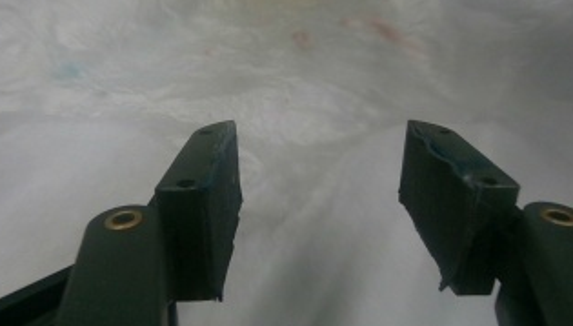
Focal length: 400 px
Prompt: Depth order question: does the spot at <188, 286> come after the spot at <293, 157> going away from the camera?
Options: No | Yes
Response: No

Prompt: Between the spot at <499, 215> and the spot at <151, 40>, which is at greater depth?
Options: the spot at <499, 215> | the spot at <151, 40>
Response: the spot at <151, 40>

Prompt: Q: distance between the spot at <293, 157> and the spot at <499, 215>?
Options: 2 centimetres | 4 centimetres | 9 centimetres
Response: 9 centimetres

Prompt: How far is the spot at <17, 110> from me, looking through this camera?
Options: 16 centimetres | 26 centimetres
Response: 16 centimetres

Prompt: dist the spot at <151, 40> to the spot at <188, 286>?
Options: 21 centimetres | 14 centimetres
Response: 14 centimetres

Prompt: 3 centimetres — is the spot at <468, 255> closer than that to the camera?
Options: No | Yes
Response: No

